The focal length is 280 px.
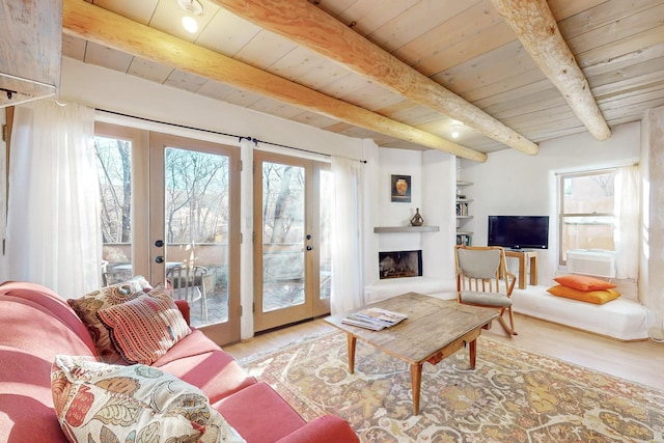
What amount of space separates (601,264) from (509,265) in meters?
1.06

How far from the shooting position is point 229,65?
1.96 meters

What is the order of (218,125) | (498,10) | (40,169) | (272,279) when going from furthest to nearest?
(272,279)
(218,125)
(40,169)
(498,10)

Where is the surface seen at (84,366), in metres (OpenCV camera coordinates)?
(-0.64, 0.37, 0.73)

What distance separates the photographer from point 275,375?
2234 mm

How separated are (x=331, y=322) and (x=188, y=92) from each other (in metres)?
2.36

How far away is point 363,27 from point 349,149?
2191 mm

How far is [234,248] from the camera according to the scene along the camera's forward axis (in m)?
2.85

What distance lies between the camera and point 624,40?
178cm

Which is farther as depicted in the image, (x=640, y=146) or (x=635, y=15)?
(x=640, y=146)

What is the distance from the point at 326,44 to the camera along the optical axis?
5.06 feet

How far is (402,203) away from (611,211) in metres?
2.60

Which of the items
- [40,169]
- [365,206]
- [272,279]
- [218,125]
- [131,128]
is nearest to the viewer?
[40,169]

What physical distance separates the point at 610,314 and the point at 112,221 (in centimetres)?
482

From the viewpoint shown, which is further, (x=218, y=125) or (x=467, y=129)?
(x=467, y=129)

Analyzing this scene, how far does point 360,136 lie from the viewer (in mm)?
3848

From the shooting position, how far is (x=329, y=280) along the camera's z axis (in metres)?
3.72

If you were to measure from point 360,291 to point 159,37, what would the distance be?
333 centimetres

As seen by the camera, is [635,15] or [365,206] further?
[365,206]

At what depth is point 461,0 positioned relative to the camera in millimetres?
1455

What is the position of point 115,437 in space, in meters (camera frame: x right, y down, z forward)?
(-0.46, 0.45, 0.59)

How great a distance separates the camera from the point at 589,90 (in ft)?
7.70

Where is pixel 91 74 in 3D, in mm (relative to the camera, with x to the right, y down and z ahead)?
(-1785, -1095, 2092)
